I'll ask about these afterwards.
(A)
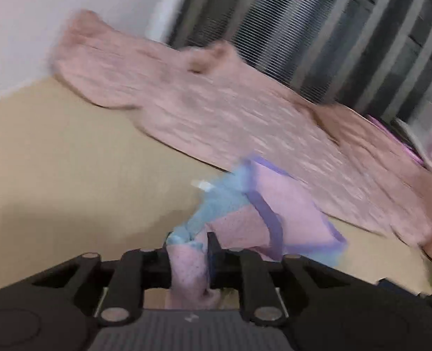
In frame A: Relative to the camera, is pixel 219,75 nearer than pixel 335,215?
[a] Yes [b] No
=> b
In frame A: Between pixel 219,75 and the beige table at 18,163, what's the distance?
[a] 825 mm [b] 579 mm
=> b
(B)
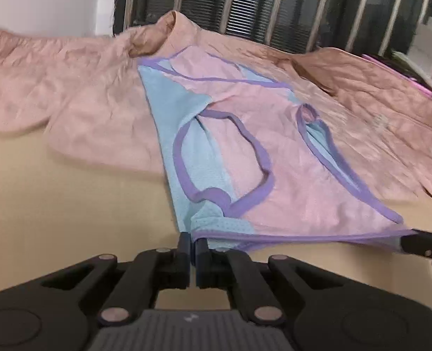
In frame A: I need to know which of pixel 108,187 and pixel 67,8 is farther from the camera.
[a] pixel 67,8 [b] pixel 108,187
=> a
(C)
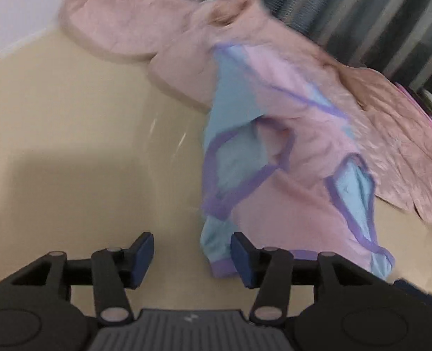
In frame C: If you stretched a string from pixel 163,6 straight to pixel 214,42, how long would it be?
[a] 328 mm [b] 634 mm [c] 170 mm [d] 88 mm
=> c
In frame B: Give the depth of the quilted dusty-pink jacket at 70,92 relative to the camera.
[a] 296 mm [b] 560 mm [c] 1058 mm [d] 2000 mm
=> a
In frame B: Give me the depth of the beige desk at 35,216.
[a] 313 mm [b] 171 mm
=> b
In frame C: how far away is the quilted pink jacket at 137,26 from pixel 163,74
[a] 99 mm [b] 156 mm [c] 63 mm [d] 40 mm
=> b
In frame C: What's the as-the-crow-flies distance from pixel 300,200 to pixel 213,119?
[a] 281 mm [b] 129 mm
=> b
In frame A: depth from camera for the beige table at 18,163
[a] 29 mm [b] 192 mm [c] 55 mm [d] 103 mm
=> b
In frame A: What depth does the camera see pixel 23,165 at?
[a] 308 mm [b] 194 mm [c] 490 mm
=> b
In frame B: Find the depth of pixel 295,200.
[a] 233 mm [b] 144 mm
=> a
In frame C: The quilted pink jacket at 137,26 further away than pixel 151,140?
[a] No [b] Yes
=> b
